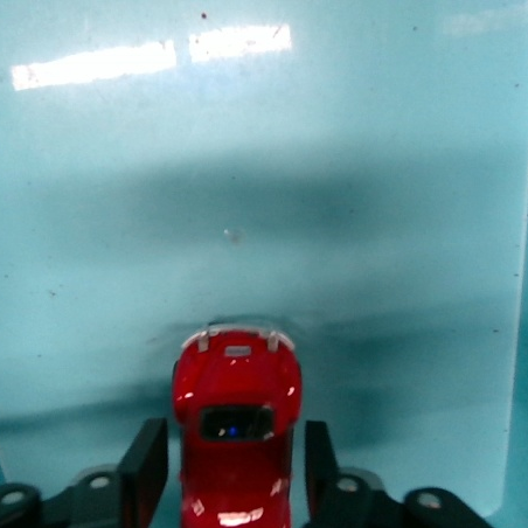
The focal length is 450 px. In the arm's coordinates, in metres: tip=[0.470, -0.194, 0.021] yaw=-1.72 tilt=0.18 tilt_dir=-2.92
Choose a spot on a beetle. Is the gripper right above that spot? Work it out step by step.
Beetle: at (235, 449)
Where the gripper would land: (238, 446)
Gap right in the image ≈ -0.001 m
Gap up in the image ≈ 0.012 m
Image right, in the arm's axes = (cos(yaw), sin(yaw)) = (cos(-1.72), sin(-1.72)) = (-0.149, -0.989)
Image up, in the arm's axes = (-sin(yaw), cos(yaw)) = (0.989, -0.149)
Move = gap right × image right + gap up × image up = -0.001 × (-0.149, -0.989) + 0.012 × (0.989, -0.149) = (0.012, -0.001) m
Goal = tip + move = (0.470, -0.194) + (0.012, -0.001) = (0.482, -0.195) m
Length of the move = √(0.012² + (-0.001)²) = 0.012 m
Lined up (within 0.02 m)? 0.012 < 0.02, so yes
